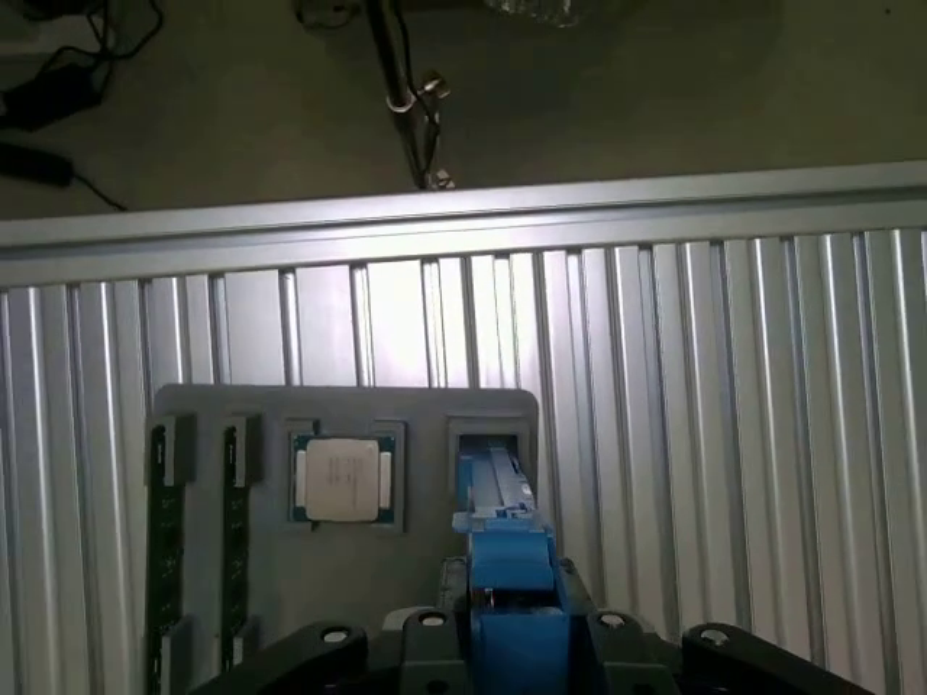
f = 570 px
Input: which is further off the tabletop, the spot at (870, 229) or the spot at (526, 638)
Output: spot at (526, 638)
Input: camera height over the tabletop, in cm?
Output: 31.3
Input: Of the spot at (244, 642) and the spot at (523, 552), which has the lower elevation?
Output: spot at (244, 642)
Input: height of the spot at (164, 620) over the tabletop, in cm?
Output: 2.6
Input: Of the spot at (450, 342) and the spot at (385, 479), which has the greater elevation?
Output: spot at (385, 479)
